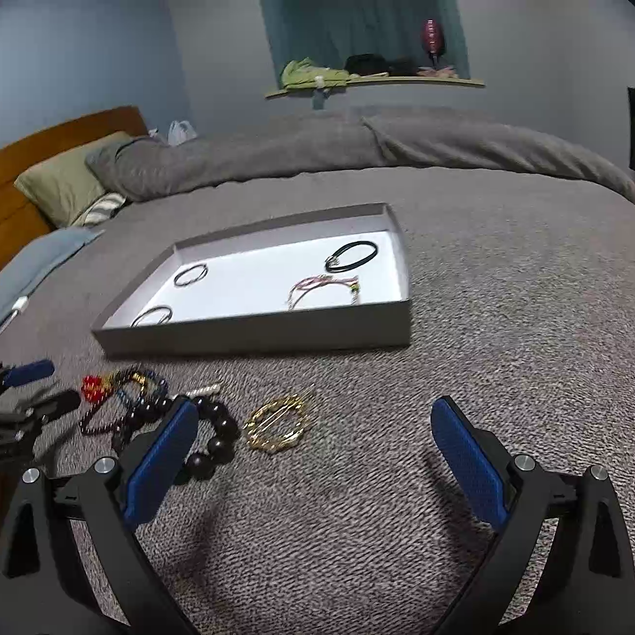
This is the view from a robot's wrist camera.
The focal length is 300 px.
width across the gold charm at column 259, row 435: 39 mm
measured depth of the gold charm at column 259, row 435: 159 mm
